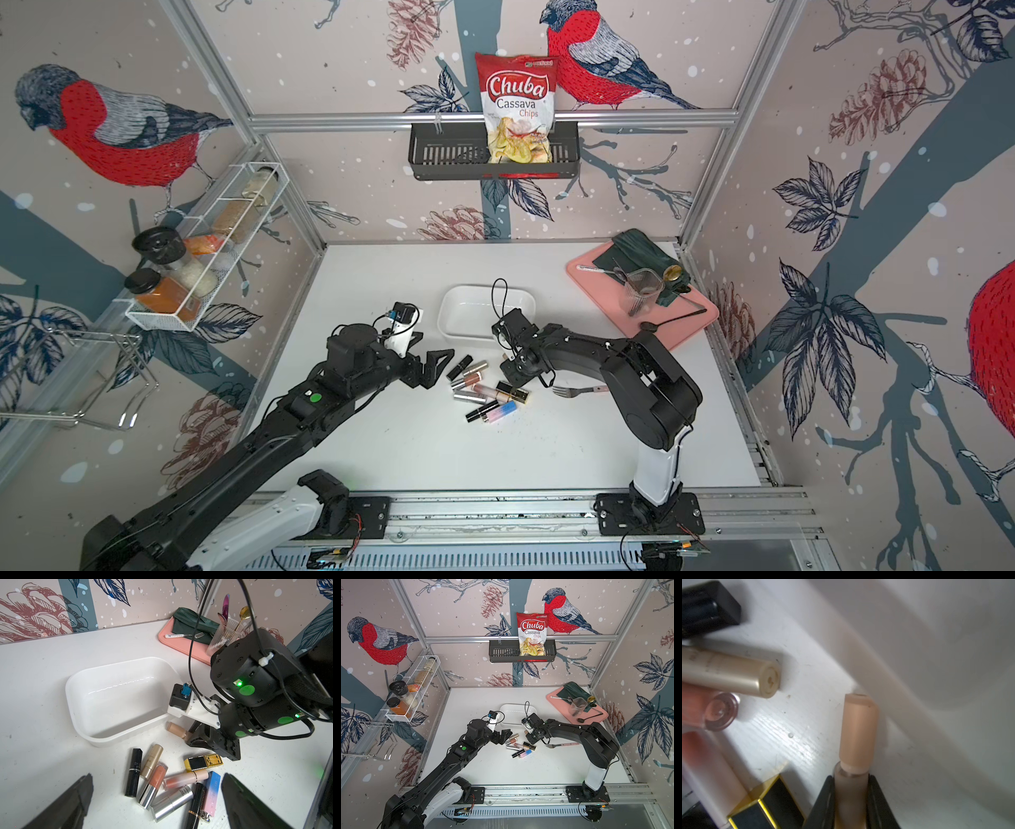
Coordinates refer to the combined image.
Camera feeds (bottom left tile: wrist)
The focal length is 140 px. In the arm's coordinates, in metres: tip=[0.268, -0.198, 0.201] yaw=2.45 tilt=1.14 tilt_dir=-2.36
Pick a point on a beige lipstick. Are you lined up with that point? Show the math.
Beige lipstick: pixel (177, 729)
Where the gripper would land if lowered vertically: (134, 803)
Offset right in the picture ≈ 0.081 m
Offset up in the picture ≈ 0.127 m
Picture right, in the arm's axes = (cos(yaw), sin(yaw)) = (cos(2.45), sin(2.45)) = (-0.770, 0.638)
Picture up, in the arm's axes = (-sin(yaw), cos(yaw)) = (-0.638, -0.770)
Move = offset right × picture right + offset up × picture up = 0.081 × (-0.770, 0.638) + 0.127 × (-0.638, -0.770) = (-0.143, -0.046) m
Goal = tip + move = (0.268, -0.198) + (-0.143, -0.046) = (0.125, -0.244) m
Length of the move = √((-0.143)² + (-0.046)²) = 0.150 m
Lined up (within 0.02 m)? 0.150 ≥ 0.02, so no
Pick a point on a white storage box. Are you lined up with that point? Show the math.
White storage box: pixel (120, 700)
Where the gripper would land if lowered vertically: (134, 803)
Offset right in the picture ≈ -0.055 m
Offset up in the picture ≈ 0.197 m
Picture right, in the arm's axes = (cos(yaw), sin(yaw)) = (cos(2.45), sin(2.45)) = (-0.770, 0.638)
Picture up, in the arm's axes = (-sin(yaw), cos(yaw)) = (-0.638, -0.770)
Move = offset right × picture right + offset up × picture up = -0.055 × (-0.770, 0.638) + 0.197 × (-0.638, -0.770) = (-0.083, -0.187) m
Goal = tip + move = (0.268, -0.198) + (-0.083, -0.187) = (0.185, -0.385) m
Length of the move = √((-0.083)² + (-0.187)²) = 0.205 m
Lined up (within 0.02 m)? 0.205 ≥ 0.02, so no
